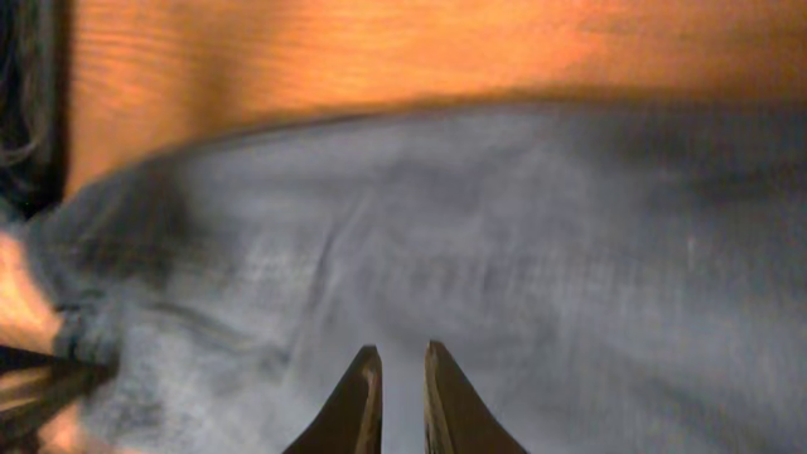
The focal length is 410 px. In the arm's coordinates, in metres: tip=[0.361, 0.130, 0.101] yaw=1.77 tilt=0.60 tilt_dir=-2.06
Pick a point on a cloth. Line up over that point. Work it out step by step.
Cloth: pixel (530, 227)
Going straight down, the gripper lands at: (512, 284)
Gap right in the picture ≈ 0.008 m
Gap up in the picture ≈ 0.028 m
Picture right, in the arm's axes = (cos(yaw), sin(yaw)) = (cos(1.77), sin(1.77)) = (-0.198, 0.980)
Picture up, in the arm's axes = (-sin(yaw), cos(yaw)) = (-0.980, -0.198)
Move = gap right · picture right + gap up · picture up = 0.008 · (-0.198, 0.980) + 0.028 · (-0.980, -0.198) = (-0.029, 0.002) m
New position = tip + move = (0.361, 0.130) + (-0.029, 0.002) = (0.332, 0.132) m
Distance to move = √((-0.029)² + 0.002²) = 0.029 m
Lined up to begin with (within 0.02 m)? 0.029 ≥ 0.02, so no
